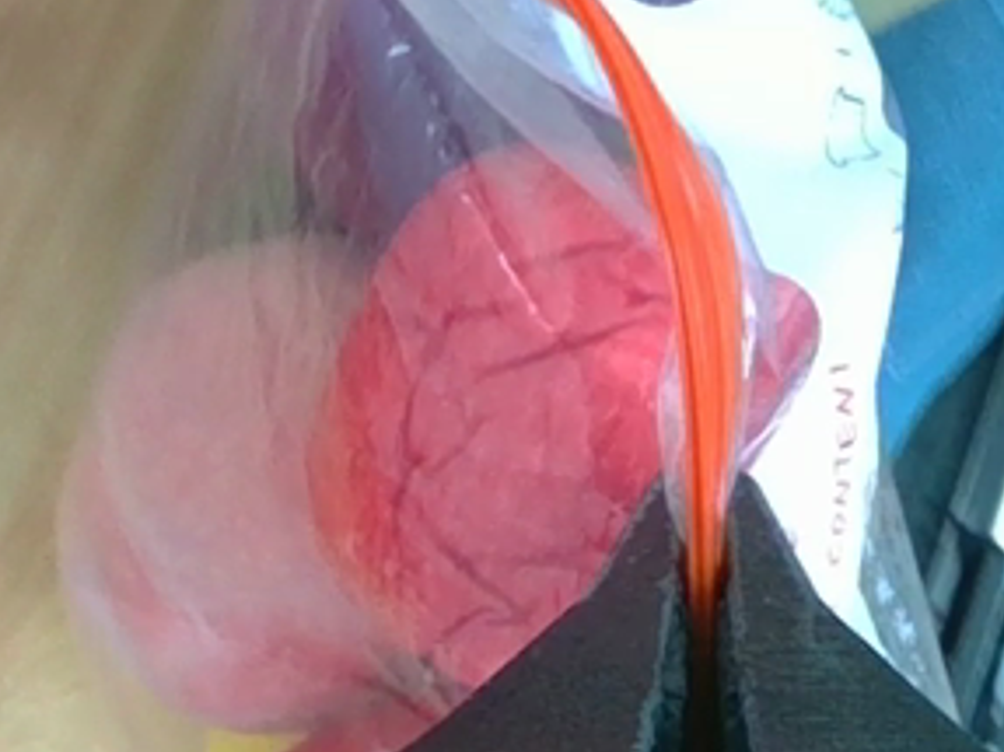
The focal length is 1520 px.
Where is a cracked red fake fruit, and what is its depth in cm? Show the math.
Position in the image: (491, 410)
Opposite edges: (368, 597), (620, 219)
Span in pixels = sqrt((620 - 368)**2 + (597 - 219)**2) = 454 px
Real span ~ 4.8 cm
Distance from the camera = focal length * real span / span in pixels = 1520 * 4.8 / 454 = 16.1 cm
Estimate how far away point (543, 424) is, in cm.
14.8
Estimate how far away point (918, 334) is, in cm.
34.5
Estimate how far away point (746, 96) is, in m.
0.154
